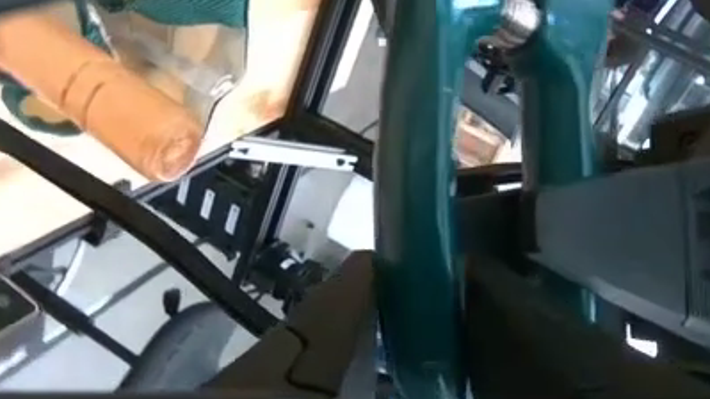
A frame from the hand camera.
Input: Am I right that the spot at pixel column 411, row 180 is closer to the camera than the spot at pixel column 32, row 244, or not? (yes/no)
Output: Yes.
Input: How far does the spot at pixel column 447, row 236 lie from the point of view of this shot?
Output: 90 millimeters.
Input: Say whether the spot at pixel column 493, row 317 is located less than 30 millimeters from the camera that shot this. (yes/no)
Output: No.
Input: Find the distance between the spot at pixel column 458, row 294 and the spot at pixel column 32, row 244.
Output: 554 millimeters.
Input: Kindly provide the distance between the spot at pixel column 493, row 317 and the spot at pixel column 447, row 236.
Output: 15 millimeters.
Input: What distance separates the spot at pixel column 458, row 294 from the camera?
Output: 94 millimeters.
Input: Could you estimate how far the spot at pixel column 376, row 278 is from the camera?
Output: 93 millimeters.
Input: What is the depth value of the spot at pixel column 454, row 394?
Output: 94 millimeters.
